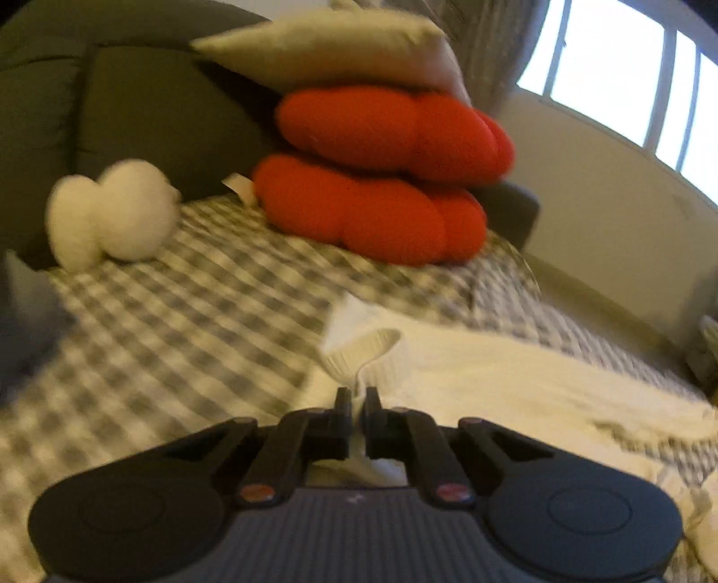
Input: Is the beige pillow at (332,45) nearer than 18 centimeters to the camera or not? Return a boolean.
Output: False
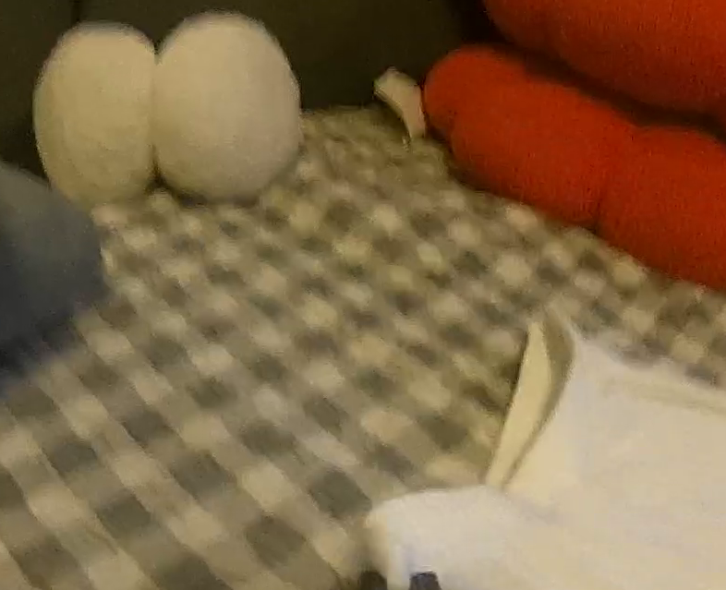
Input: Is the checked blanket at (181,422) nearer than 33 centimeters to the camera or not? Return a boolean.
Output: True
